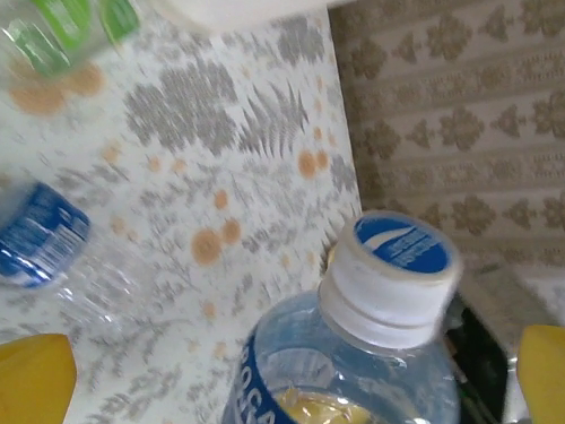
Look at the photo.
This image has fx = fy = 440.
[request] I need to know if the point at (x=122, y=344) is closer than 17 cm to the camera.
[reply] No
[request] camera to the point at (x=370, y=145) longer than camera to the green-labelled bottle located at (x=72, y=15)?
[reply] Yes
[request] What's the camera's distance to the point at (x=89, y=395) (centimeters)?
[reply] About 36.9 cm from the camera.
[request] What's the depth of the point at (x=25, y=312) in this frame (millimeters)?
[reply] 331 mm, roughly.
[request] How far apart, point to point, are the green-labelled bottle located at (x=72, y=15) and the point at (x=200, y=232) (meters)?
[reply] I get 0.237 m.
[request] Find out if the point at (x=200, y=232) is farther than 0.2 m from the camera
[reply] Yes
